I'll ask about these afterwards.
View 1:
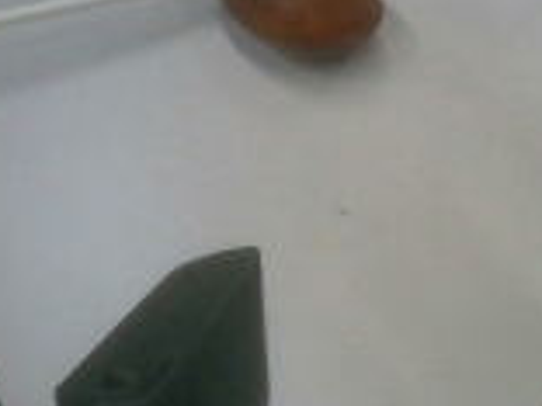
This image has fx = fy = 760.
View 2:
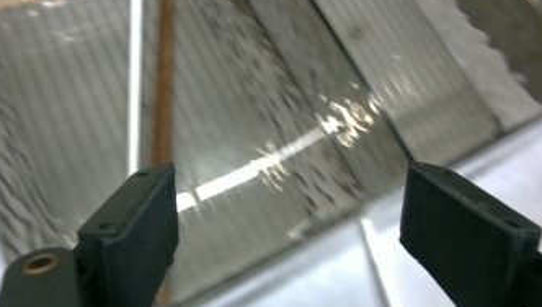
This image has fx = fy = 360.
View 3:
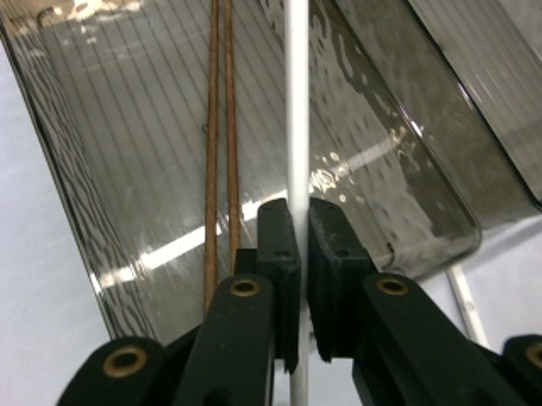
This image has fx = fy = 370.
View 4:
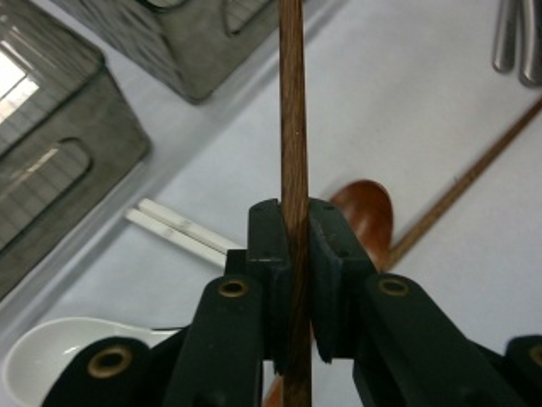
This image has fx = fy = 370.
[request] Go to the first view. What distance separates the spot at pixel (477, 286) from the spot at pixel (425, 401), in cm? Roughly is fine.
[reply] Approximately 4 centimeters.
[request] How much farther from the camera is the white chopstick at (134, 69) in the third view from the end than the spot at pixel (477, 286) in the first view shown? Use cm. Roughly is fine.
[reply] 5 centimeters.
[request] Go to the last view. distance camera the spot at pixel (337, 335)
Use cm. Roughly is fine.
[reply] Approximately 8 centimeters.
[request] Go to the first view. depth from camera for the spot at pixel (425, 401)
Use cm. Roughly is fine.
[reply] Approximately 19 centimeters.
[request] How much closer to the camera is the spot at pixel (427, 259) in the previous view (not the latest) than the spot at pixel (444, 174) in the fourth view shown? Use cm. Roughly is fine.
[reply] 4 centimeters.
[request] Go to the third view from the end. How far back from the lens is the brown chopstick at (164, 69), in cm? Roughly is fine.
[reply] Approximately 26 centimeters.
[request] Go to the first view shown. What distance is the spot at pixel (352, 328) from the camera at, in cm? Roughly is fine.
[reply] Approximately 21 centimeters.
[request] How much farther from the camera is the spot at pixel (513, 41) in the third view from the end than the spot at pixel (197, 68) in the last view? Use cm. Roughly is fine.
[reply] 6 centimeters.
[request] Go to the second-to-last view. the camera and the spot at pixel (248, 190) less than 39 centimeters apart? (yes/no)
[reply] Yes.
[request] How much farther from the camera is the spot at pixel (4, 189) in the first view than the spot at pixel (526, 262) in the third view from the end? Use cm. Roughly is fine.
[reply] 19 centimeters.
